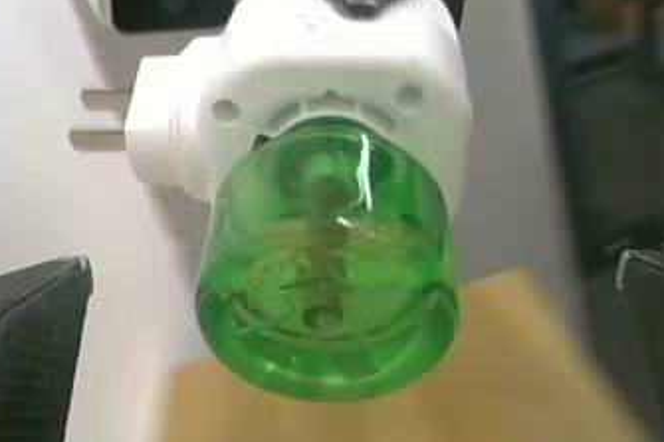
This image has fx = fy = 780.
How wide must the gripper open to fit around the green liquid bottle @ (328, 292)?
0.041 meters.
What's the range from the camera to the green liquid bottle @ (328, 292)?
0.127 meters.
